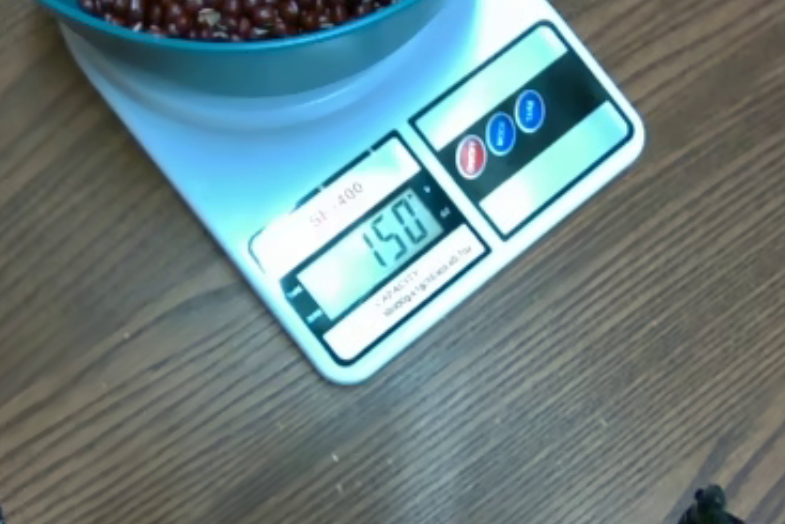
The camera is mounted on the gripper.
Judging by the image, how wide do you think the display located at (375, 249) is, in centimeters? 2.1
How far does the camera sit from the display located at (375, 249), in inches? 9.6
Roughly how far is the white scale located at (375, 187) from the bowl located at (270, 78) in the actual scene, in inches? 2.4
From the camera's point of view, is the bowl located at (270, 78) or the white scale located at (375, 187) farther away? white scale
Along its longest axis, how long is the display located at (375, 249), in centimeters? 5.1
